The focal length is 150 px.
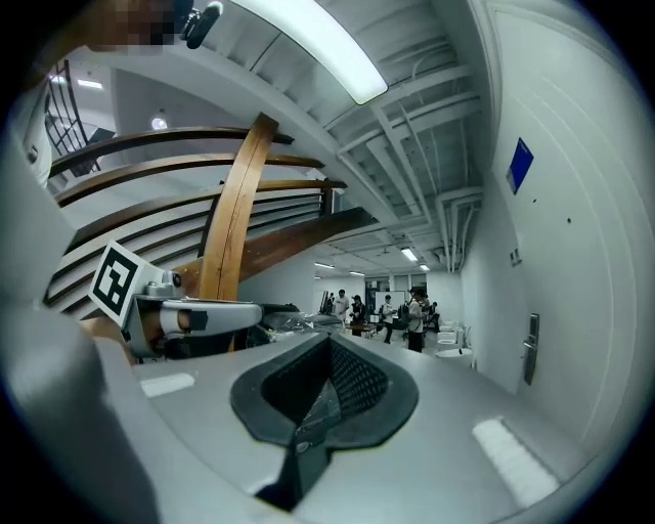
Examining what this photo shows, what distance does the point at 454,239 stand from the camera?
84.39 inches

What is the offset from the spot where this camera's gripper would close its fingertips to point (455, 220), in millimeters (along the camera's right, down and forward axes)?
(1579, -548, 1511)

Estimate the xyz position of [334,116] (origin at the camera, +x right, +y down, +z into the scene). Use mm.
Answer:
(20, -1075, 913)

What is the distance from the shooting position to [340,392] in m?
0.08

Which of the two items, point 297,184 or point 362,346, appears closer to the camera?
point 362,346

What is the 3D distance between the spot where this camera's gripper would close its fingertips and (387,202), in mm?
1999

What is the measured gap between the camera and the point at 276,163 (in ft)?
2.84

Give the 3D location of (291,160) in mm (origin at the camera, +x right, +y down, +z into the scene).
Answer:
(-269, -666, 915)

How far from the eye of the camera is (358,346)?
0.277 ft

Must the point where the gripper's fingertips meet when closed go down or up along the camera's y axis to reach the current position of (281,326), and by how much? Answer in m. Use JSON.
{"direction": "down", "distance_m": 0.446}

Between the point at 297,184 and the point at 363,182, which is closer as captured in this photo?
the point at 297,184

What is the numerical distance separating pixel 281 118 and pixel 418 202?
5.043 feet

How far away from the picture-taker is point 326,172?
4.143 ft

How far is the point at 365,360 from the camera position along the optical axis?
6.9 centimetres

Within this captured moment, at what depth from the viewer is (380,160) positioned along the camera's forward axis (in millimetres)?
1062

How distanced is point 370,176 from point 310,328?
62.95 inches

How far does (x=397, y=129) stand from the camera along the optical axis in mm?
780

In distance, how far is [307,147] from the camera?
100.8 cm

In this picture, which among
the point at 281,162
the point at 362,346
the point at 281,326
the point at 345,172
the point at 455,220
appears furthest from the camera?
the point at 455,220

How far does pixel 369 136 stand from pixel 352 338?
1212 millimetres

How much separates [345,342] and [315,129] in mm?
1338

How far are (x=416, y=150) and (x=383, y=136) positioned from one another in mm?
535

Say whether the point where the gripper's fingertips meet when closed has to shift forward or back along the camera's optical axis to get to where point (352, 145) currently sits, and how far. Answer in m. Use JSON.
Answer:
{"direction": "forward", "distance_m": 0.858}

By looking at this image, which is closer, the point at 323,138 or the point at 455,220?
the point at 323,138

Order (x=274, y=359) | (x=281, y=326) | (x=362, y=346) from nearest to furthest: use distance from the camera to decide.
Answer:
(x=274, y=359) → (x=362, y=346) → (x=281, y=326)

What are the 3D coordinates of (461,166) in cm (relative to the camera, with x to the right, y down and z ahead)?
(132.6, -95.7, 116.2)

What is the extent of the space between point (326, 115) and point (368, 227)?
1.68 meters
